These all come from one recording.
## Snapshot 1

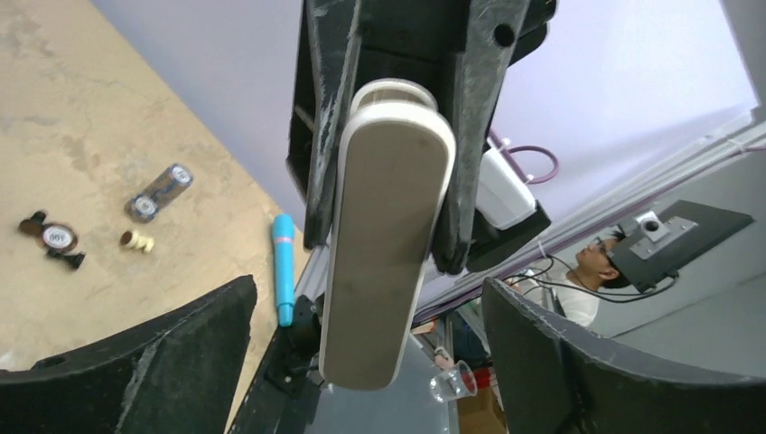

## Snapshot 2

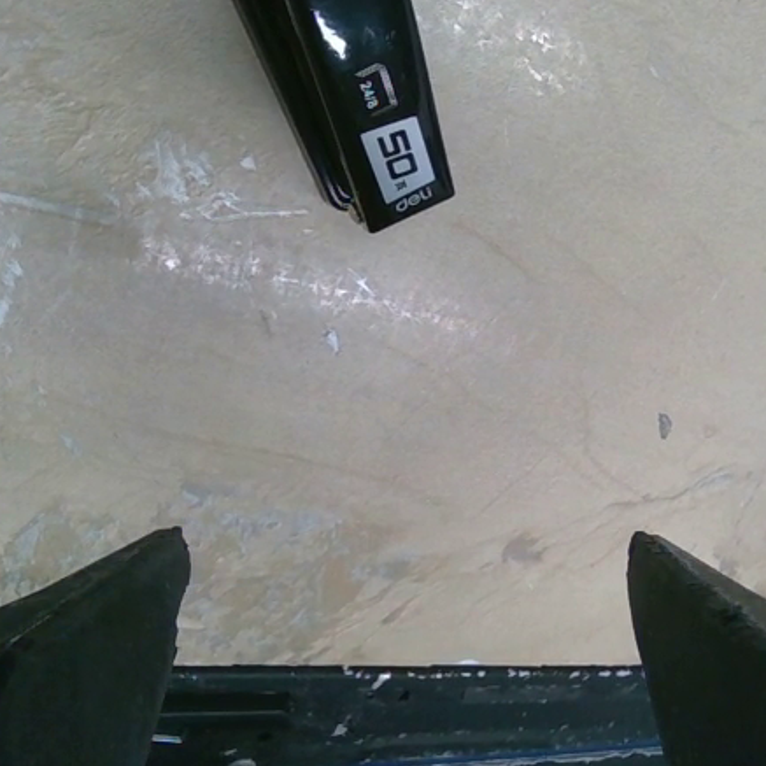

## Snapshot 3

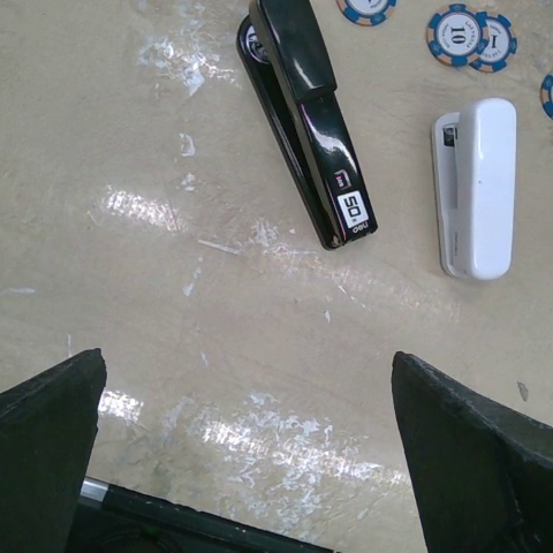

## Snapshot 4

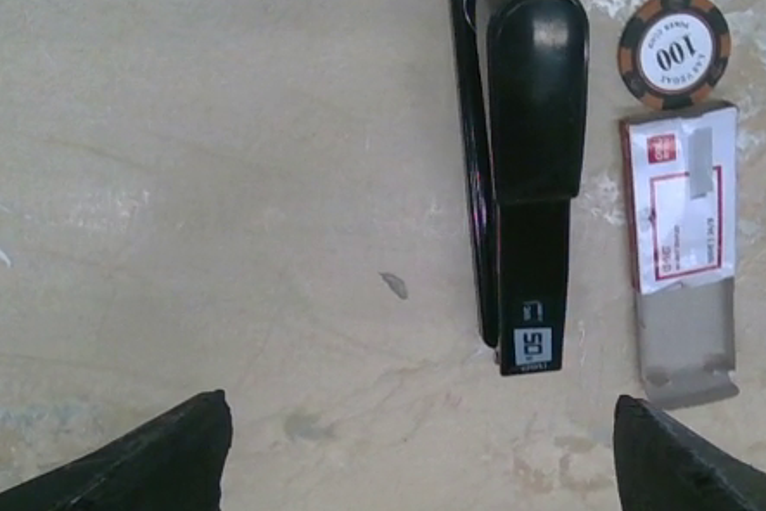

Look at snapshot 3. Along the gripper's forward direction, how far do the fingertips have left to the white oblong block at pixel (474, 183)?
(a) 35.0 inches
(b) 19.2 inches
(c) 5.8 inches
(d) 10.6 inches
c
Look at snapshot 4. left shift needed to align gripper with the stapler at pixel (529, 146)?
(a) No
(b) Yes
a
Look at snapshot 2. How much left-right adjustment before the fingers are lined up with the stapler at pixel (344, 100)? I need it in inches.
0.5 inches to the left
